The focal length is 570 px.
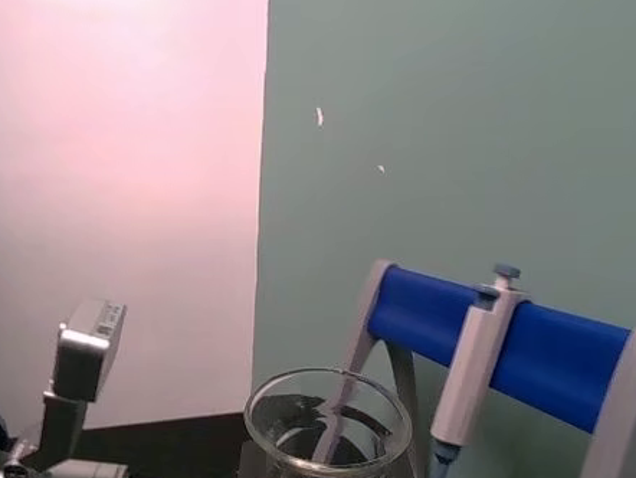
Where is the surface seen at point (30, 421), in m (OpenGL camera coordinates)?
(-0.515, -0.326, -0.972)

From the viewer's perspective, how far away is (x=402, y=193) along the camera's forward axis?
0.70 metres

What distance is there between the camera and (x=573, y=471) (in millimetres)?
477

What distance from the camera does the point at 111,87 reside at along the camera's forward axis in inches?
37.49

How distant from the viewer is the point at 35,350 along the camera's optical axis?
95.7 centimetres

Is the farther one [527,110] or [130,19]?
[130,19]

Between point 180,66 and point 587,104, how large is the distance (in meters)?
0.71

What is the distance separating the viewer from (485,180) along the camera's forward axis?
581 millimetres

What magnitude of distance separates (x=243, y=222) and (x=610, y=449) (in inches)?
32.79

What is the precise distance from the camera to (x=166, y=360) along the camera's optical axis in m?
1.06

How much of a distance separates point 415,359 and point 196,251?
53.8 cm

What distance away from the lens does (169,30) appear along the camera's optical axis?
0.98 meters

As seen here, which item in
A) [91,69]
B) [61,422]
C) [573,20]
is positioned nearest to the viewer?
[61,422]

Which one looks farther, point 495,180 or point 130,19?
point 130,19

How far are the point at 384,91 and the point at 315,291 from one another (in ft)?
1.06

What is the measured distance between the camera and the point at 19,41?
2.909 ft

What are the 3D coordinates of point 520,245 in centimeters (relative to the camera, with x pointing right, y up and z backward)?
(19.0, -0.7, -54.0)

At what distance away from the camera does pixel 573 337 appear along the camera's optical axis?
0.38 metres

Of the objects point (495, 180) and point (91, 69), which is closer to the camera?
point (495, 180)

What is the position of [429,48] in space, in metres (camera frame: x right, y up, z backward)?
(0.126, 0.216, -0.664)

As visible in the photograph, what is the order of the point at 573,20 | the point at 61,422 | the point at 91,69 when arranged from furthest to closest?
the point at 91,69
the point at 573,20
the point at 61,422

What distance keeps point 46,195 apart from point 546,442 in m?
0.82

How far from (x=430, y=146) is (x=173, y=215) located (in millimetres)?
538
